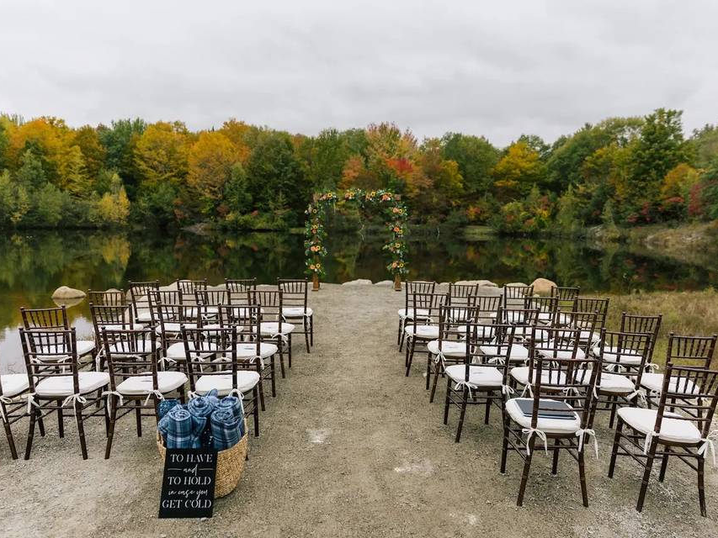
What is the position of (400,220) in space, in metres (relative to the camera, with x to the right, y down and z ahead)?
(1.34, -1.56, 14.42)

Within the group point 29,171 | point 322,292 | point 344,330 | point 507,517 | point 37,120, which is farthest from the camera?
point 37,120

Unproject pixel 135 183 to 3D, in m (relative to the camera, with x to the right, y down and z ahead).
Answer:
(-26.32, -10.07, 53.71)

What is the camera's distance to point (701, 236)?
1336 inches

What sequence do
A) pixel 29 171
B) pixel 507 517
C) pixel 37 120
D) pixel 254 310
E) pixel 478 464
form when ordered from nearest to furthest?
pixel 507 517, pixel 478 464, pixel 254 310, pixel 29 171, pixel 37 120

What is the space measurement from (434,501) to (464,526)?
339 millimetres

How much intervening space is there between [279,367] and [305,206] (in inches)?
1641

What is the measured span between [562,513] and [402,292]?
949 cm

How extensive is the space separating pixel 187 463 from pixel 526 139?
6825cm

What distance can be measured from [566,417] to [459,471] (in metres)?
1.08

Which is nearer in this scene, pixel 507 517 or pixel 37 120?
pixel 507 517

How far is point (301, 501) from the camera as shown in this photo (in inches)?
144

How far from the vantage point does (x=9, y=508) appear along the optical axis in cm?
360

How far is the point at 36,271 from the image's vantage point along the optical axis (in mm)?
21649

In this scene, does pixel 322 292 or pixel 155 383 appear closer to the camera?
pixel 155 383

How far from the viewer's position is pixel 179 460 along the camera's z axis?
349 centimetres

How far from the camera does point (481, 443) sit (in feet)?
15.1

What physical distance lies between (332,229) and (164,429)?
41.8 meters

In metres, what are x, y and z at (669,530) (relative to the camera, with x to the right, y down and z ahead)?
(2.39, 2.01, 3.39)

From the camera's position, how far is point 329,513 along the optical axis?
353 cm

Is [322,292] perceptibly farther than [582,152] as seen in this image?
No

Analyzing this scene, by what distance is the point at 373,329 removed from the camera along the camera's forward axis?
8.85m

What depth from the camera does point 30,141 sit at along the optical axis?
4775 cm
